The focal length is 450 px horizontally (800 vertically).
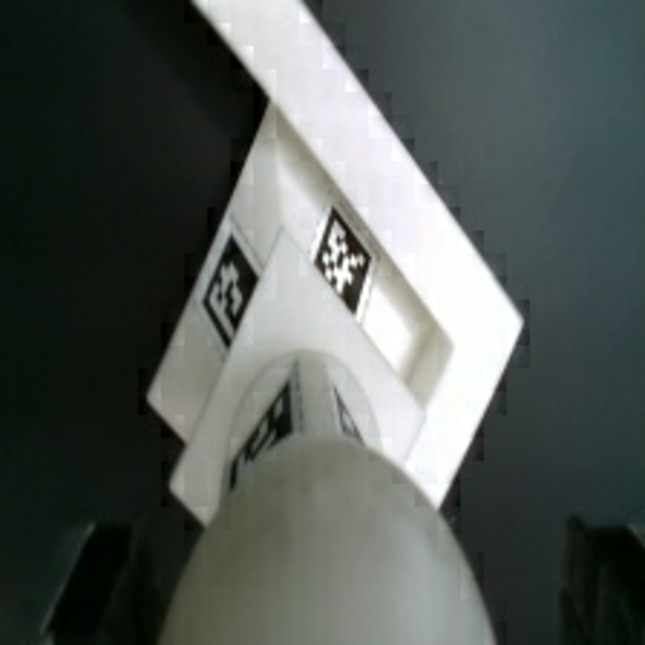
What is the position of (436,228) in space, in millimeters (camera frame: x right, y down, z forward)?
(40, -18, 168)

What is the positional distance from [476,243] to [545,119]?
0.136ft

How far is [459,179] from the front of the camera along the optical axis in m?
0.198

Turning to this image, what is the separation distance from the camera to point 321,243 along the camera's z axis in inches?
7.08

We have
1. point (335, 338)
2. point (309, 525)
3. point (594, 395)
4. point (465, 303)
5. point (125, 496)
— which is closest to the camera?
point (309, 525)

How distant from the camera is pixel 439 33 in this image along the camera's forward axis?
7.40 inches

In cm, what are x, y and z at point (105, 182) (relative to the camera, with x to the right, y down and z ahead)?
(-8.8, -3.0, 18.1)

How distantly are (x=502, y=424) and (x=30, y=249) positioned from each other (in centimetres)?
20.9

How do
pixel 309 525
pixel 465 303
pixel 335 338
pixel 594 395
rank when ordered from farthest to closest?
pixel 594 395 > pixel 465 303 > pixel 335 338 > pixel 309 525

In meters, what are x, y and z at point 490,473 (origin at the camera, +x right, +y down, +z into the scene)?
(0.079, 0.042, 0.219)

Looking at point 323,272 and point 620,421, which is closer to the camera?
point 323,272

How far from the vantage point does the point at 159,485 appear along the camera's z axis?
0.658 feet

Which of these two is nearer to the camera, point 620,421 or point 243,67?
point 243,67

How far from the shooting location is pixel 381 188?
163 mm

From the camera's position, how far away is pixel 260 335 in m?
0.135

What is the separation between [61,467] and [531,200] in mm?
214

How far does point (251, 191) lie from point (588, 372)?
0.165 meters

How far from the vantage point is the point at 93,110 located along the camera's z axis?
177 mm

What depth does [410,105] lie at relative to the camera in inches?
7.51

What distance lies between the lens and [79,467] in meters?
0.195

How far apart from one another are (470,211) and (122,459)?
0.163 m

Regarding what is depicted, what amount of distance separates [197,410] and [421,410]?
0.094 metres

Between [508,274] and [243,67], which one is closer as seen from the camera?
[243,67]
